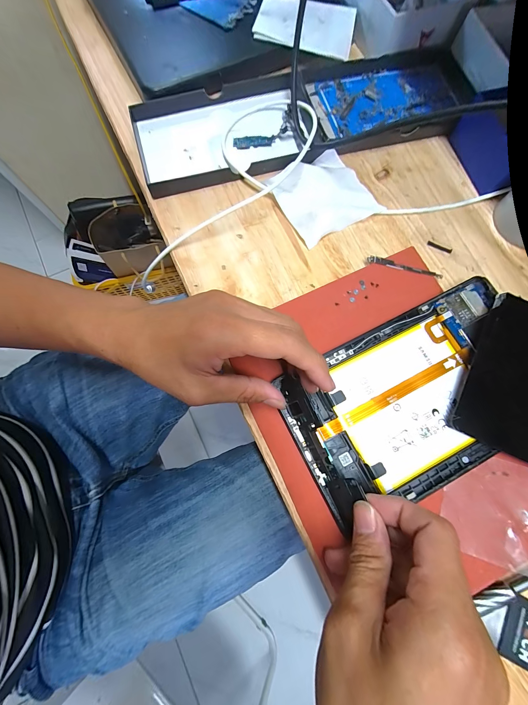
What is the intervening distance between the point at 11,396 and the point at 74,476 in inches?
5.26

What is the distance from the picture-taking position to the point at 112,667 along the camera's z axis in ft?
0.911

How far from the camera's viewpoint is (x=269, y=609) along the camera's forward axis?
2.622 feet

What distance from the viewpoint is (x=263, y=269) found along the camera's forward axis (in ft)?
0.813

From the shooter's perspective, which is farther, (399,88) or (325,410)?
(399,88)

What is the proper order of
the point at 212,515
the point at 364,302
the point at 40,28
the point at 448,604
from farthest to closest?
the point at 40,28, the point at 212,515, the point at 364,302, the point at 448,604

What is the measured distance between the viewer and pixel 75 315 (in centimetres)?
18.9

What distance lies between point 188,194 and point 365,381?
243 millimetres

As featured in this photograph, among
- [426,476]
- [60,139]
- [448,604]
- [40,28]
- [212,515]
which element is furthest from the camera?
[60,139]

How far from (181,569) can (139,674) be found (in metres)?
0.356

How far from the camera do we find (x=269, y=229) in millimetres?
258

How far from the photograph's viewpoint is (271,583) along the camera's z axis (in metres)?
0.834

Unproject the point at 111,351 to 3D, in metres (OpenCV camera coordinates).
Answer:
(-0.101, -0.001, 0.179)

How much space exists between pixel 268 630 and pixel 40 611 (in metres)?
0.783

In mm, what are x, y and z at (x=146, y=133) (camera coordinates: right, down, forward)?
(-127, -237, 291)

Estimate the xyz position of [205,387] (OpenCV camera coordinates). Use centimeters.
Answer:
(-3.7, 2.2, 17.1)

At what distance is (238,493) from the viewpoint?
27.3cm

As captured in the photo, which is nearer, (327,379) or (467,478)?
(327,379)

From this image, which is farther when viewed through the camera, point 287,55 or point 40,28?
point 40,28

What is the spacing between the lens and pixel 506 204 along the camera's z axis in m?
0.258

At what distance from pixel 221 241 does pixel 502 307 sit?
0.241m

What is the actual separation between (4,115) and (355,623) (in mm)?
1101

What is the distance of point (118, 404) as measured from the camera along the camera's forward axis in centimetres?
32.8
